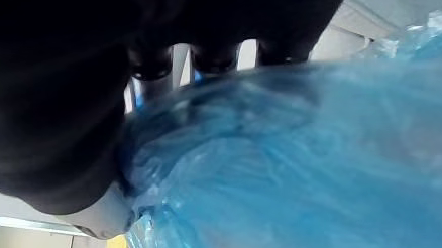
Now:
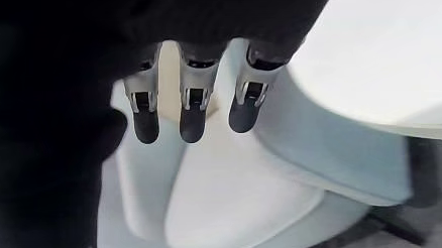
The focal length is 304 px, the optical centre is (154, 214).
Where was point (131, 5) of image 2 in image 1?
on the gripper
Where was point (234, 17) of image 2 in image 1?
on the gripper
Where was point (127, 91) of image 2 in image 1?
moved
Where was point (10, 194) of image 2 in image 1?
on the gripper
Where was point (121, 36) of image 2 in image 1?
on the gripper
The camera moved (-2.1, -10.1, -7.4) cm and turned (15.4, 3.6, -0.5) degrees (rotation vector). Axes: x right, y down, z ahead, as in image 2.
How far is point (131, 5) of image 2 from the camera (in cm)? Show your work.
Match in image 1: it moves with the camera, so can't triangulate
Estimated depth ≈ 4.6 cm
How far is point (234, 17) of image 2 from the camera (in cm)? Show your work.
Match in image 1: it moves with the camera, so can't triangulate
Estimated depth ≈ 5.7 cm
